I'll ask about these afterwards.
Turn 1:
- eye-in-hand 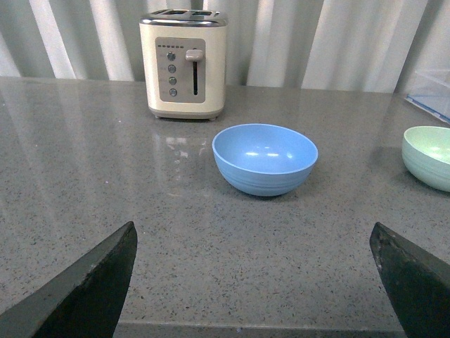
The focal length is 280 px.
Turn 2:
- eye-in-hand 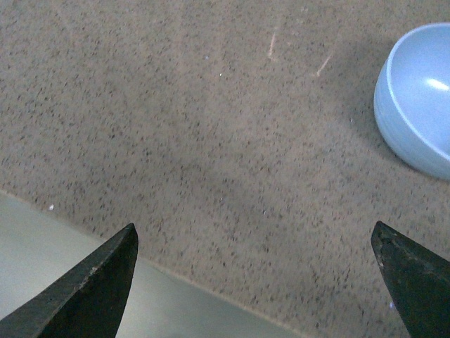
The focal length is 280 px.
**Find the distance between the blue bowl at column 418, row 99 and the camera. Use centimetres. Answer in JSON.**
{"value_cm": 26.4}

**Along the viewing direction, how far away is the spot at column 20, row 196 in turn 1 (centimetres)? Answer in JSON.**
{"value_cm": 34.4}

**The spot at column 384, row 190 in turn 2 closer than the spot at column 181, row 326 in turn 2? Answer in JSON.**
{"value": false}

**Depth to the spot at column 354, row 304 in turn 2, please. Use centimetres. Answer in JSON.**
{"value_cm": 19.8}

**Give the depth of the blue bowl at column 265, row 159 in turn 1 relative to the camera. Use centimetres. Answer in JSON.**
{"value_cm": 42.9}

